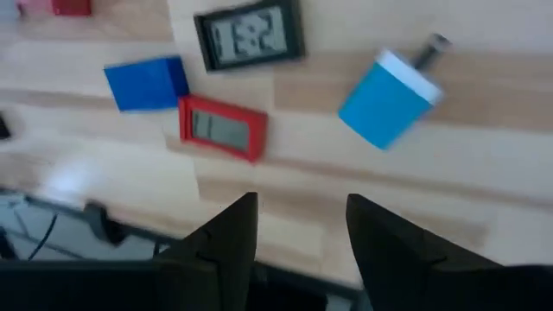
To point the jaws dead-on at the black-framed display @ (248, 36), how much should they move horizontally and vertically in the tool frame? left 3 cm / up 6 cm
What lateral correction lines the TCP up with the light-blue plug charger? right 4 cm
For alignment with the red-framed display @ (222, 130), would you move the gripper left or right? left
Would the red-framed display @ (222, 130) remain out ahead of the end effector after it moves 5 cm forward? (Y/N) Y
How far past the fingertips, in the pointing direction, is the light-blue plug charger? roughly 4 cm
